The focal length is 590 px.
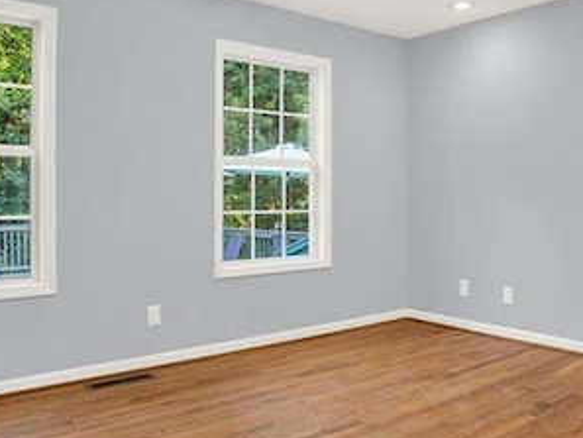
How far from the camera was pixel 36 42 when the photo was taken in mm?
3681

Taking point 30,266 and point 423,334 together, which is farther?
point 423,334

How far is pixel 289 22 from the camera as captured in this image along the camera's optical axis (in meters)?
4.63

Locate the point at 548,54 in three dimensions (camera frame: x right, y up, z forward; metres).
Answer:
(1.96, 1.25, 4.26)

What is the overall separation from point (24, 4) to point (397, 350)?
332 centimetres

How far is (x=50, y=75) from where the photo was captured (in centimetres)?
366

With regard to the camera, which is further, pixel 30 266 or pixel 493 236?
pixel 493 236

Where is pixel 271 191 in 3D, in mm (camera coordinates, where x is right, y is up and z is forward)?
(-142, 227, 4779)

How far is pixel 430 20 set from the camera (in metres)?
4.77

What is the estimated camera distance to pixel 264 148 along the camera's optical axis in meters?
4.73

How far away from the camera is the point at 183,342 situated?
4212 mm

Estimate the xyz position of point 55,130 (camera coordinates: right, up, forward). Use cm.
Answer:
(-140, 54, 369)

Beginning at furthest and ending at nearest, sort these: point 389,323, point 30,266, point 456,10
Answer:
1. point 389,323
2. point 456,10
3. point 30,266

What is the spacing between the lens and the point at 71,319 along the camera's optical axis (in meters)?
3.80

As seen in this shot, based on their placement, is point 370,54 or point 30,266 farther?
point 370,54

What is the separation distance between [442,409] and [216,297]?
1862 millimetres

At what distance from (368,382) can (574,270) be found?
180 centimetres

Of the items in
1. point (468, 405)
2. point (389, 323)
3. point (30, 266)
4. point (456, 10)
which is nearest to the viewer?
point (468, 405)

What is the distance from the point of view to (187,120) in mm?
4181

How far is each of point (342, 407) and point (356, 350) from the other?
1158 millimetres

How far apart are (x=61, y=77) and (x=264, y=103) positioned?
155cm

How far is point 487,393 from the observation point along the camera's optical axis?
3354 millimetres

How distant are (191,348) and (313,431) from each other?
1.54m
